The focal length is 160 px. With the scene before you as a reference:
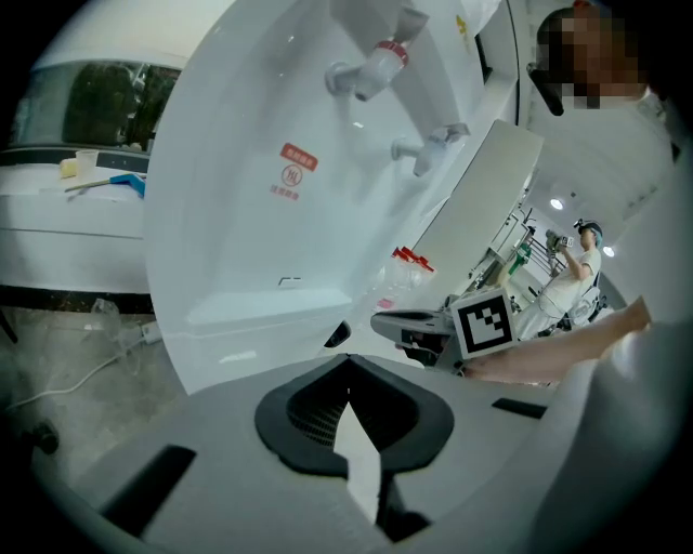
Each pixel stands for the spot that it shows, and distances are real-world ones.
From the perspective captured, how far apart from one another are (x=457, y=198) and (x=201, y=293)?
1.391 m

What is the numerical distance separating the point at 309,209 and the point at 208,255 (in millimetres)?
105

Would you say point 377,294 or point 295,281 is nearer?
point 295,281

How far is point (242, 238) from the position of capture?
0.133 meters

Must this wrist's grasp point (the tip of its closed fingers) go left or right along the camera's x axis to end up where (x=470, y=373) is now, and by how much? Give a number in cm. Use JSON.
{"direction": "right", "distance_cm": 15.6}

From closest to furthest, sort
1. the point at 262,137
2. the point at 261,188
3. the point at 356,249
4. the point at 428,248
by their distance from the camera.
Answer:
the point at 262,137
the point at 261,188
the point at 356,249
the point at 428,248

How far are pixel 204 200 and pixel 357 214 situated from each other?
16.5 centimetres

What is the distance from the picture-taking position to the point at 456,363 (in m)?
0.165

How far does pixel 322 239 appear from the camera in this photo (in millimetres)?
196

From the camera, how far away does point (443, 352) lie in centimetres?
17.4

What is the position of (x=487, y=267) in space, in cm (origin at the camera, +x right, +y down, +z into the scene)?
(174.1, -8.2, 163.5)

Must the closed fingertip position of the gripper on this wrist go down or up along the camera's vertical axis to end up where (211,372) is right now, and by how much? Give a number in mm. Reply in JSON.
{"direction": "down", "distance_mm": 84}

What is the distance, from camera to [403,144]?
0.161 meters

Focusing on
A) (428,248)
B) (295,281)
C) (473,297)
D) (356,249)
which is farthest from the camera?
(428,248)

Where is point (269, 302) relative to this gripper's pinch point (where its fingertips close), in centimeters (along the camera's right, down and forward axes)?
(-10.1, -1.9, 7.7)

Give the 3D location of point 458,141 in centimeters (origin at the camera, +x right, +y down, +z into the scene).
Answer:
(16.8, -19.9, 17.4)

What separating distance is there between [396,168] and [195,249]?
0.234m

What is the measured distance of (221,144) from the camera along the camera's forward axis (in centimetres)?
7.3

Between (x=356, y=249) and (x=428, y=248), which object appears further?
(x=428, y=248)

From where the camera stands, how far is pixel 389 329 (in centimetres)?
22.5

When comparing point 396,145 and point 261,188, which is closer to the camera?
point 261,188

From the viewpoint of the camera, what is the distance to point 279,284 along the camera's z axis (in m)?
0.200

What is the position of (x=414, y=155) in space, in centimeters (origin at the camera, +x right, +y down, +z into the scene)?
(8.1, -14.1, 16.0)

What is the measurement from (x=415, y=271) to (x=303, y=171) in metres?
0.906

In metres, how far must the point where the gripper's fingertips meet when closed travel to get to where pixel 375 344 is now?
0.882

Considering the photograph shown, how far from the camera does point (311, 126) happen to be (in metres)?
0.103

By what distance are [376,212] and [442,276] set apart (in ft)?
3.459
